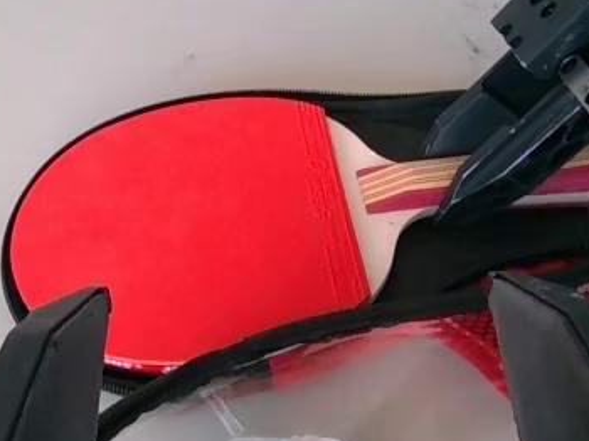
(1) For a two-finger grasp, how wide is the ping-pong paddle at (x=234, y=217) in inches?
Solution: roughly 7.1in
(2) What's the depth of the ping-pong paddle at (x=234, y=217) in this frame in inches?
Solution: roughly 11.5in
